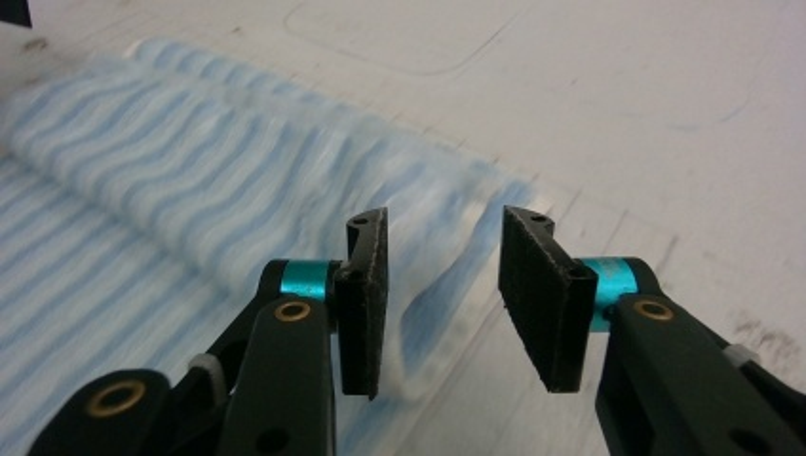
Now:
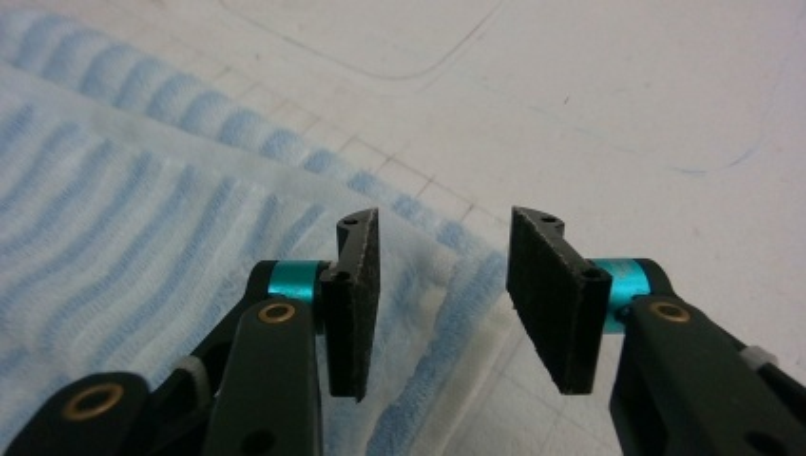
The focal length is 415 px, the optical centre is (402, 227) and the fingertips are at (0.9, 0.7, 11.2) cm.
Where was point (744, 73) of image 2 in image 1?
[731, 53]
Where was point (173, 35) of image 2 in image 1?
[252, 54]
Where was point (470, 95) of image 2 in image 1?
[492, 82]
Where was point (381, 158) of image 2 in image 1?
[420, 130]
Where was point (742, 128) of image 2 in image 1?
[730, 93]
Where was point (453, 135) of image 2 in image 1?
[478, 111]
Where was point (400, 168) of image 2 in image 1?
[436, 136]
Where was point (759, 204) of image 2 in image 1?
[748, 148]
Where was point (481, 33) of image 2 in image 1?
[500, 37]
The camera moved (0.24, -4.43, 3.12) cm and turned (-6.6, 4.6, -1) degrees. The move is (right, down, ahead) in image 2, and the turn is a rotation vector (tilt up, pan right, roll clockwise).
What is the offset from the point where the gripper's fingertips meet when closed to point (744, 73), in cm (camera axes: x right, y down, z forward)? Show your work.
In image 1: (731, 53)
Lens distortion: small
Corrected for the turn = (731, 53) rotated by (6.6, -4.6, 1) degrees = (699, 12)
Shift in y = 12 - 73 = -61 px
Pixels from centre = 12 - 227 = -215 px
Depth = (focal length * move down - pixels from centre * move ahead) / shift = (415 * (-4.43) - (-215) * 3.12) / (-61) = (-1838.45 - (-670.8)) / (-61) = -1167.65 / (-61) = 19.1 cm
Right of the camera ~ 15.9 cm
Down from the camera ~ -7.2 cm
From the fingertips = (right, down, depth) - fingertips = (15.9, -7.2, 19.1) - (0.9, 0.7, 11.2) = (15.0, -7.9, 7.9) cm
Between the fingers? no
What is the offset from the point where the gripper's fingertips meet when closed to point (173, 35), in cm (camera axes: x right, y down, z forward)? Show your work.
In image 1: (252, 54)
Lens distortion: small
Corrected for the turn = (252, 54) rotated by (6.6, -4.6, 1) degrees = (207, -16)
Shift in y = -16 - 35 = -51 px
Pixels from centre = -16 - 227 = -243 px
Depth = (focal length * move down - pixels from centre * move ahead) / shift = (415 * (-4.43) - (-243) * 3.12) / (-51) = (-1838.45 - (-758.16)) / (-51) = -1080.29 / (-51) = 21.2 cm
Right of the camera ~ -11.8 cm
Down from the camera ~ -10.0 cm
From the fingertips = (right, down, depth) - fingertips = (-11.8, -10.0, 21.2) - (0.9, 0.7, 11.2) = (-12.7, -10.7, 10.0) cm
Between the fingers? no
